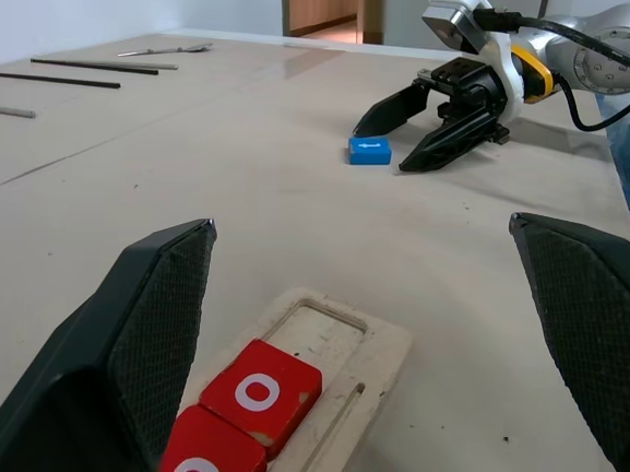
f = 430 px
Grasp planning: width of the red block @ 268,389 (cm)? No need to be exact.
3

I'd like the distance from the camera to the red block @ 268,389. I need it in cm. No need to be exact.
14

